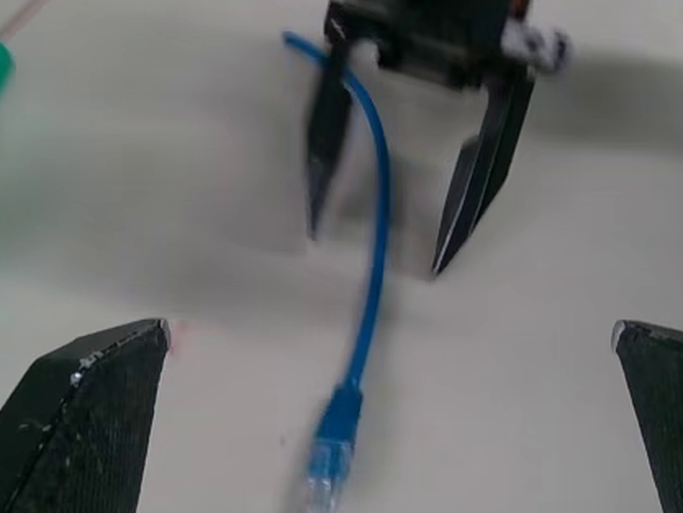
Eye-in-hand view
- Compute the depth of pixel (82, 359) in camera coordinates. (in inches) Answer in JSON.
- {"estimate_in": 2.9}
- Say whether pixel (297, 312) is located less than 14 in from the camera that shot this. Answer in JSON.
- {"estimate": true}
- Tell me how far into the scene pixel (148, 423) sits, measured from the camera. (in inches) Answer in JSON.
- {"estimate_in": 3.6}
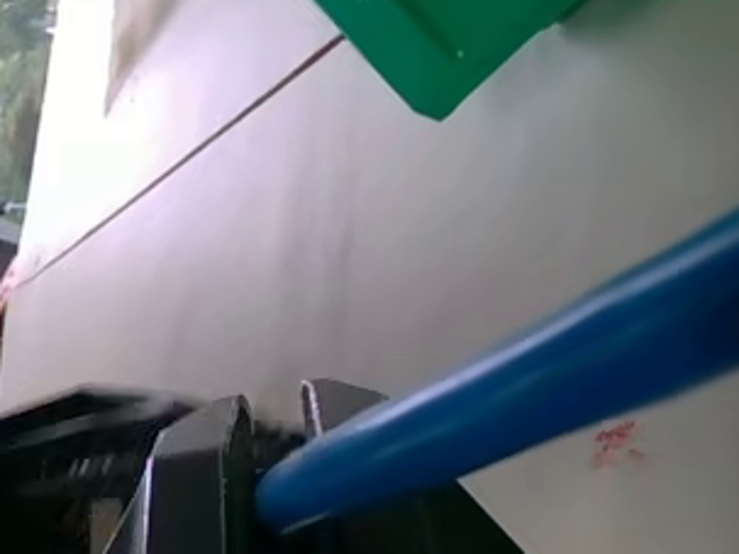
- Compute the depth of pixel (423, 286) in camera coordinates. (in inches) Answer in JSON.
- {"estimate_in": 9.4}
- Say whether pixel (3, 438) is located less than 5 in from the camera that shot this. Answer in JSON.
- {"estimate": false}
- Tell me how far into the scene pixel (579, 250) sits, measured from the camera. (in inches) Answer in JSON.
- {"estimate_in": 8.1}
